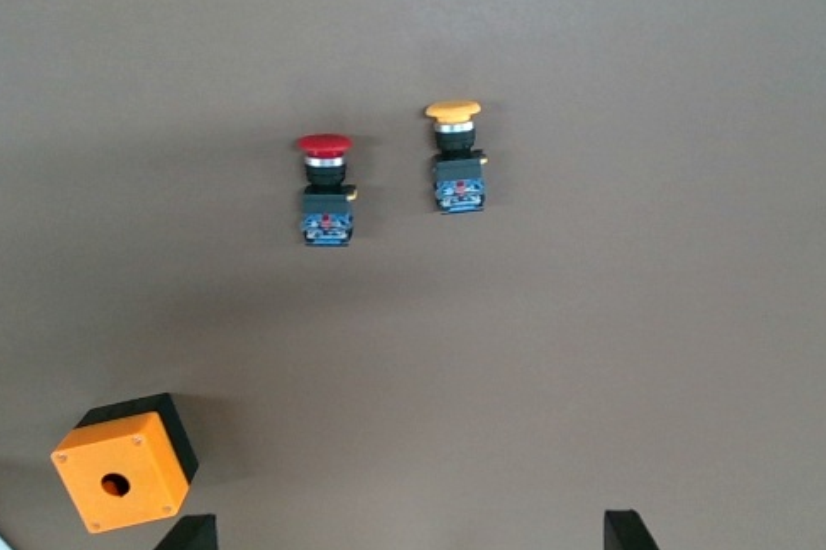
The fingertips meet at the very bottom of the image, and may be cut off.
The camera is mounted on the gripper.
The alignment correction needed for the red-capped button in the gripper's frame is seventy-nine millimetres left and one hundred twenty-two millimetres up.
